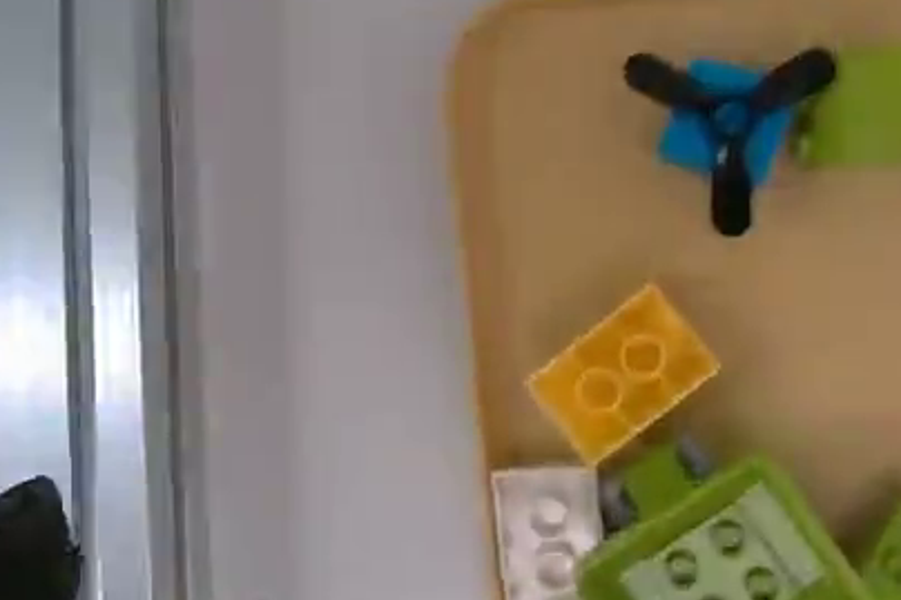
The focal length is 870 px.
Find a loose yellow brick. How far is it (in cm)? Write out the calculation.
Pixel: (627, 373)
Opposite edges: (556, 427), (688, 324)
Apparent span = √((688 − 556)² + (427 − 324)²) = 167 px
Actual span ≈ 5.1 cm
Depth = focal length × actual span / apparent span = 870 × 5.1 / 167 = 26.6 cm
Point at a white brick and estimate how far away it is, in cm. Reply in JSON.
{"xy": [551, 567], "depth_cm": 27.0}
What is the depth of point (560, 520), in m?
0.27
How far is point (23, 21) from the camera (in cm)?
29.6
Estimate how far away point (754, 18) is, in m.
0.29
